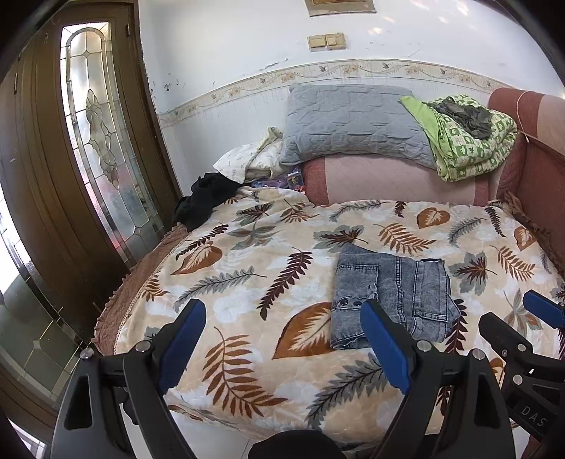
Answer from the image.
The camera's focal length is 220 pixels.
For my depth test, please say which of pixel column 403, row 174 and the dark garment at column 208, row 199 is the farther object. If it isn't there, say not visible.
the dark garment at column 208, row 199
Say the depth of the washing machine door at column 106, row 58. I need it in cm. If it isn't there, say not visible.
not visible
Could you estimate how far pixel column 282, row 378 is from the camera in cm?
The depth is 29.7 cm.
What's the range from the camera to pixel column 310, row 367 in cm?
Depth: 30.3 cm.
